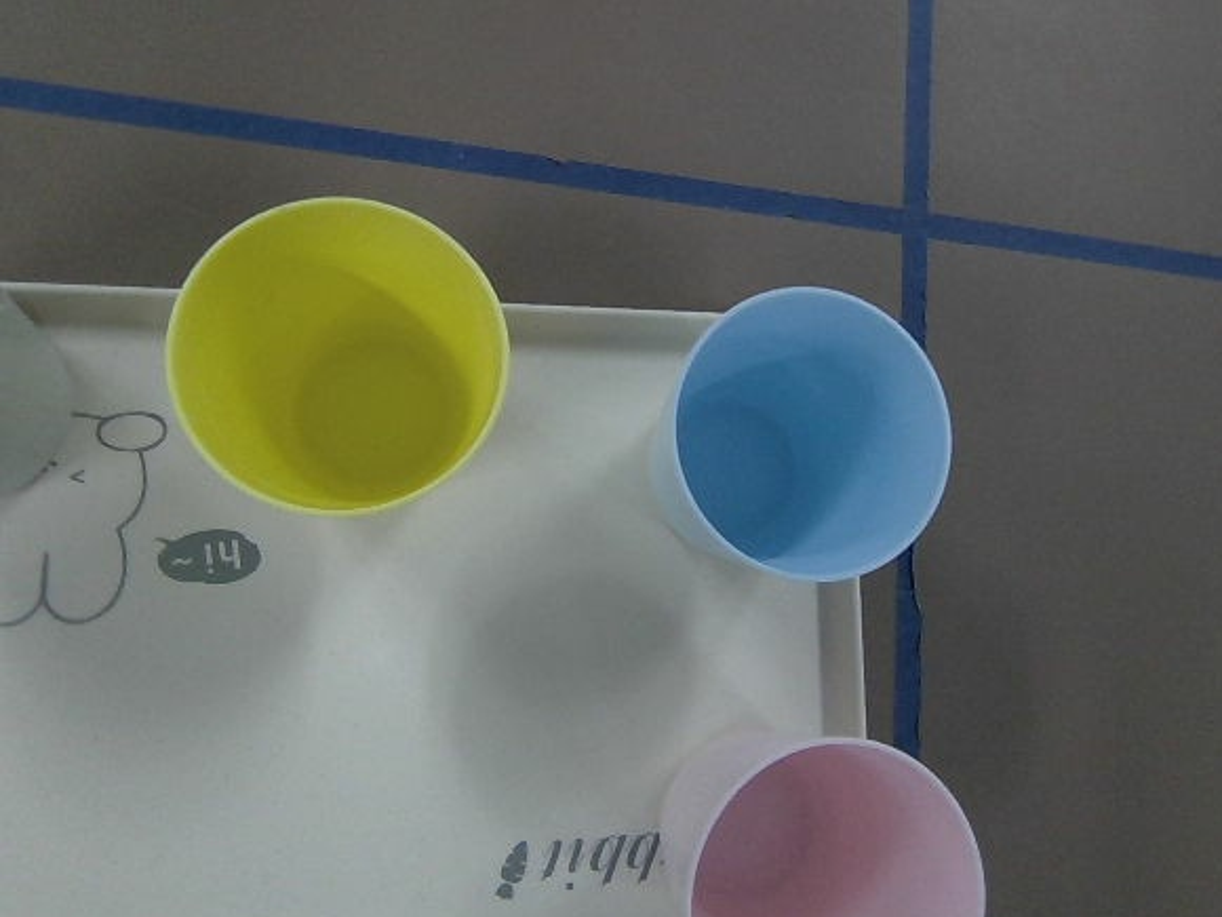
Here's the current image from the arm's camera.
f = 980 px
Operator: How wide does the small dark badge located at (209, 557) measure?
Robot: 1.6 centimetres
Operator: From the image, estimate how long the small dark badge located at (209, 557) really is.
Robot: 2.9 centimetres
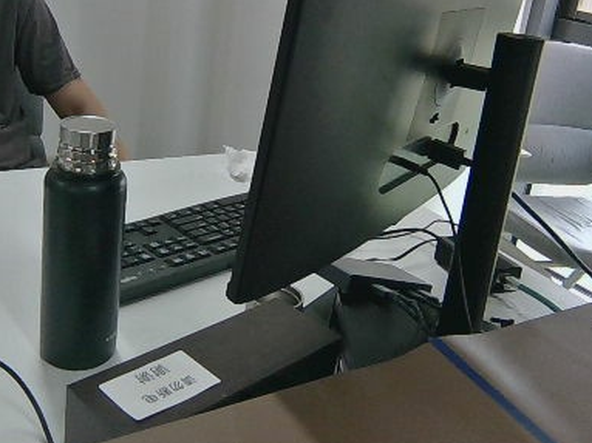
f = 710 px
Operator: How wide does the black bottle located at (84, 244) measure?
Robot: 6.7 centimetres
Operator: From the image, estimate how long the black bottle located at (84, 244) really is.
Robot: 23.4 centimetres
